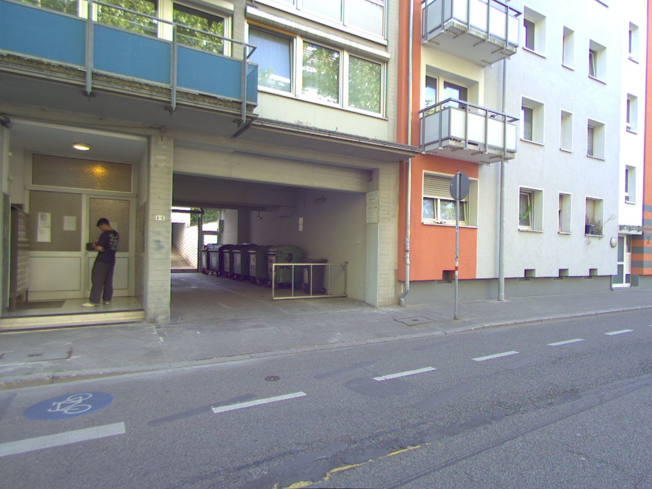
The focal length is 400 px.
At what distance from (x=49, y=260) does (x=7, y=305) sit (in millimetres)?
1647

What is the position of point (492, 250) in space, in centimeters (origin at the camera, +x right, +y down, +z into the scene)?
(499, 16, 1194)

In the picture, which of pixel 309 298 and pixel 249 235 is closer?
pixel 309 298

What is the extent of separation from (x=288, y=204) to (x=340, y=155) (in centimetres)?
572

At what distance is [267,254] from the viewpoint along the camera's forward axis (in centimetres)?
1408

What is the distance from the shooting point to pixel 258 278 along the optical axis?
14.7m

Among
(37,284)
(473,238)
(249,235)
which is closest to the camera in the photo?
(37,284)

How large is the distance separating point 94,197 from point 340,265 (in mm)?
6468

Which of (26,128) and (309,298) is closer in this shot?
(26,128)

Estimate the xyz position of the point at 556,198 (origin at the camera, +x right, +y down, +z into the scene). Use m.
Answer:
(8.18, -1.58, 14.05)

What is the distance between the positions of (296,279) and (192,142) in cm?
640

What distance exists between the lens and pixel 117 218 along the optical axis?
372 inches

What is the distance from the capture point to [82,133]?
756 centimetres

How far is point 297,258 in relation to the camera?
13.4 m

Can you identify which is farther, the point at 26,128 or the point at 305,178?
the point at 305,178

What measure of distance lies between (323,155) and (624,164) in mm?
14267

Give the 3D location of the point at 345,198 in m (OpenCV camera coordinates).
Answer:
(0.57, -1.28, 11.60)

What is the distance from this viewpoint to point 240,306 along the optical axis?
8982mm

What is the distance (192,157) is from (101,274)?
2.90 m

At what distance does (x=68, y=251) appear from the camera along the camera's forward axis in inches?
354

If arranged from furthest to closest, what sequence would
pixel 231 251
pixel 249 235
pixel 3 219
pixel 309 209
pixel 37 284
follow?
pixel 249 235, pixel 231 251, pixel 309 209, pixel 37 284, pixel 3 219

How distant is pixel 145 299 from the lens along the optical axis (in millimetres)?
7433

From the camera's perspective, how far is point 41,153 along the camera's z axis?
8.78 meters
